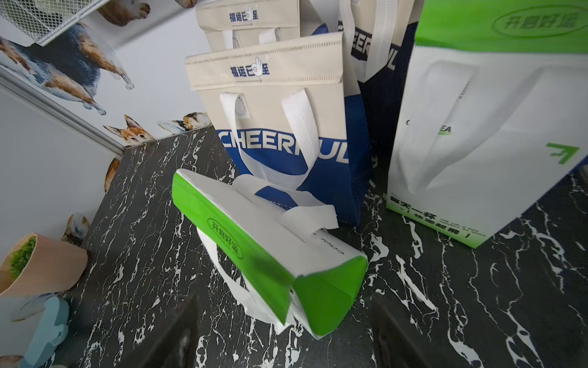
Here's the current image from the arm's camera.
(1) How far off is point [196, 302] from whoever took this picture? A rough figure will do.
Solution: Approximately 9 centimetres.
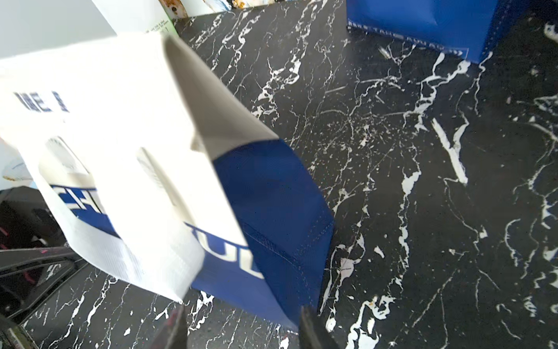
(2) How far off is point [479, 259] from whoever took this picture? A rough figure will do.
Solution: Approximately 25 centimetres.
